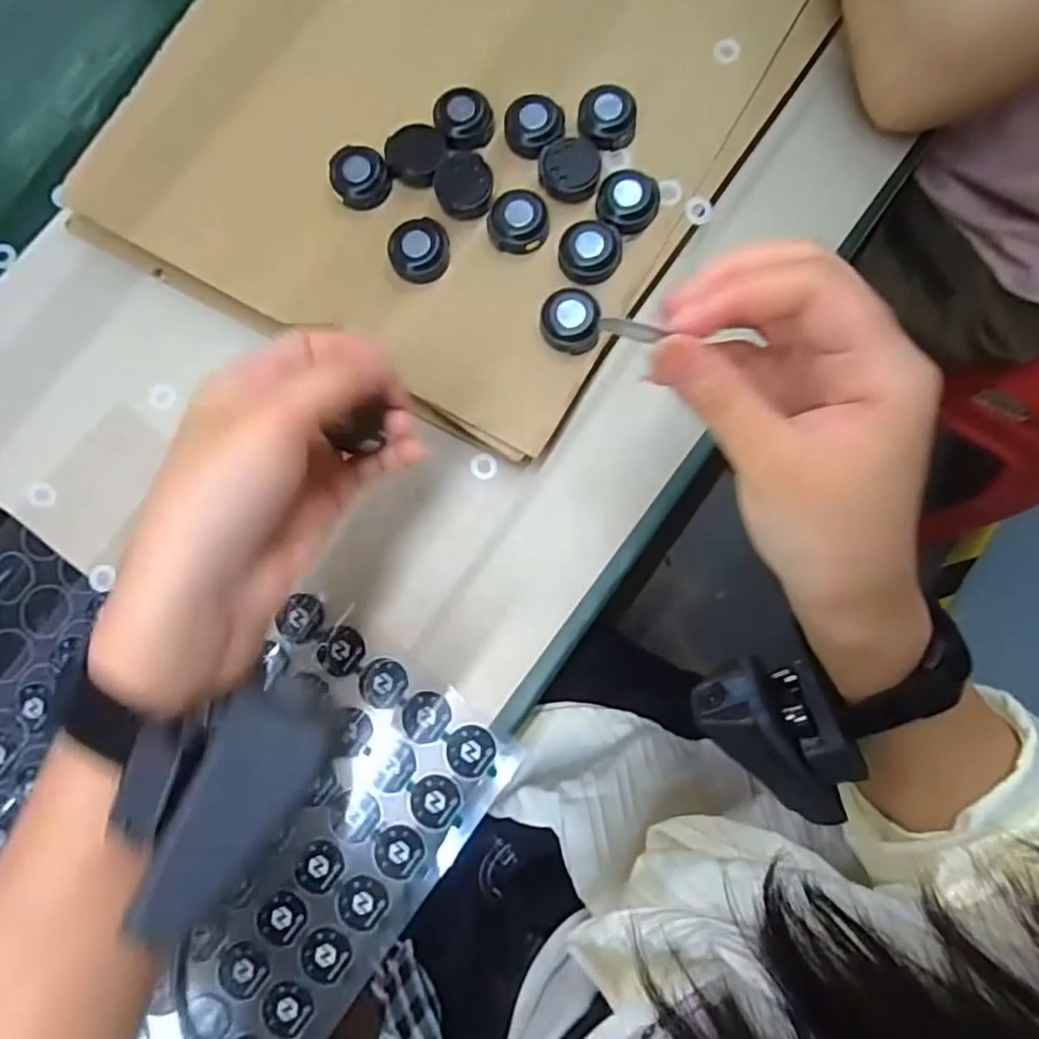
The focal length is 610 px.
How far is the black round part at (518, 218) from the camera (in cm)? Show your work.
Edges: (518, 189), (518, 255)
True size ≈ 3.3 cm
Size in pixels = 255 - 189 = 66 px
Depth = focal length * true size / size in pixels = 610 * 3.3 / 66 = 30.5 cm
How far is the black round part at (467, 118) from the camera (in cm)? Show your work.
Edges: (464, 87), (464, 150)
True size ≈ 3.2 cm
Size in pixels = 150 - 87 = 63 px
Depth = focal length * true size / size in pixels = 610 * 3.2 / 63 = 31.0 cm
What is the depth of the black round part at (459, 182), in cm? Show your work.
Edges: (463, 151), (463, 220)
True size ≈ 3.5 cm
Size in pixels = 220 - 151 = 69 px
Depth = focal length * true size / size in pixels = 610 * 3.5 / 69 = 30.9 cm
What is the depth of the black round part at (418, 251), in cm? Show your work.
Edges: (424, 217), (424, 285)
True size ≈ 3.4 cm
Size in pixels = 285 - 217 = 68 px
Depth = focal length * true size / size in pixels = 610 * 3.4 / 68 = 30.5 cm
